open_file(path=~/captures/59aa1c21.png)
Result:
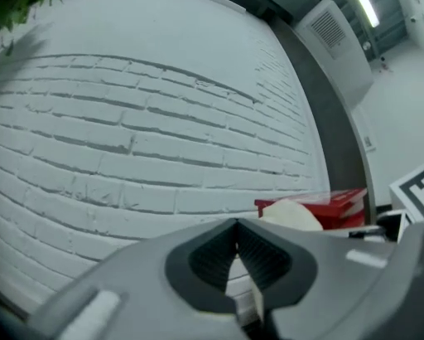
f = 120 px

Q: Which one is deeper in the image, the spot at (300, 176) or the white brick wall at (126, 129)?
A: The spot at (300, 176), by depth.
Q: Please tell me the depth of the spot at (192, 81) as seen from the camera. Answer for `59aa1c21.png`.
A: I'd estimate 0.36 metres.
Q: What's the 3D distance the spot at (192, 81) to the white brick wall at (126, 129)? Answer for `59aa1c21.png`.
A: The distance is about 0.26 metres.
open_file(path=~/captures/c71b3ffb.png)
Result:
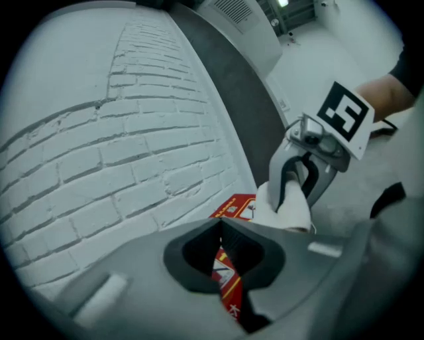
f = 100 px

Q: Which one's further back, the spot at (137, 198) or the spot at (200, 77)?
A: the spot at (200, 77)
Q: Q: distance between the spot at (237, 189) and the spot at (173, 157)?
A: Best guess: 0.29 metres.
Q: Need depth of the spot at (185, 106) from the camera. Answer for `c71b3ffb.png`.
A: The depth is 0.33 metres.
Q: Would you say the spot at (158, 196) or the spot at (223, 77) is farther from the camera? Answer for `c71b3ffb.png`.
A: The spot at (223, 77) is deeper.
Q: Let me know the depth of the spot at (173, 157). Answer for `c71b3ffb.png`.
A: Looks like 0.27 metres.
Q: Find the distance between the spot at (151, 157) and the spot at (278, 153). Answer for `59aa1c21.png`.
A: 0.43 metres or so.
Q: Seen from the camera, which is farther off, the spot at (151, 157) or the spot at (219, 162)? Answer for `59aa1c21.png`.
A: the spot at (219, 162)
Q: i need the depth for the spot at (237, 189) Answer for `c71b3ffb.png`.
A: It's roughly 0.42 metres from the lens.
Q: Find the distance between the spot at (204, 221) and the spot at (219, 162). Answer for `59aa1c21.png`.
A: 0.16 metres
